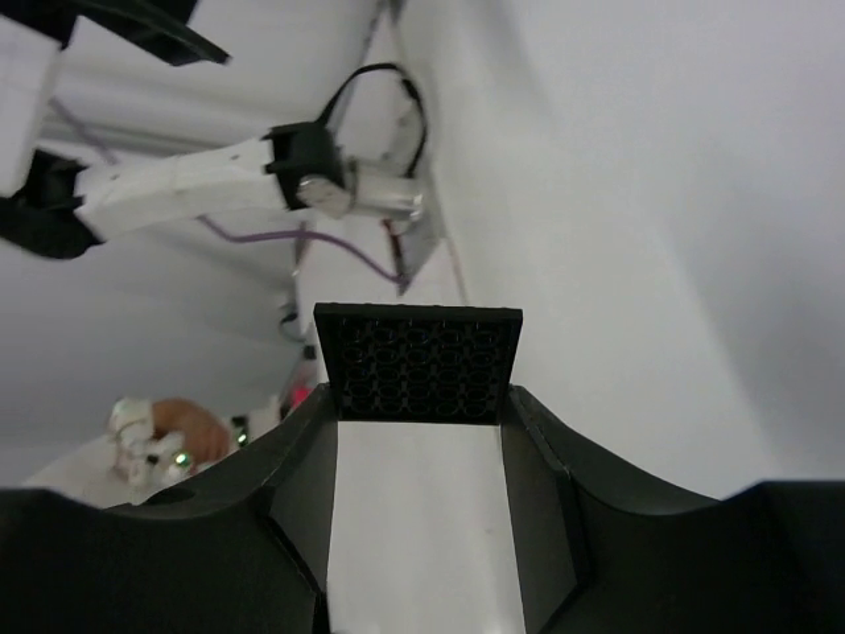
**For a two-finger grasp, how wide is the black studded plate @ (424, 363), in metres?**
0.049 metres

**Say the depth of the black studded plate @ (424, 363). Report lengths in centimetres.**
13.3 centimetres

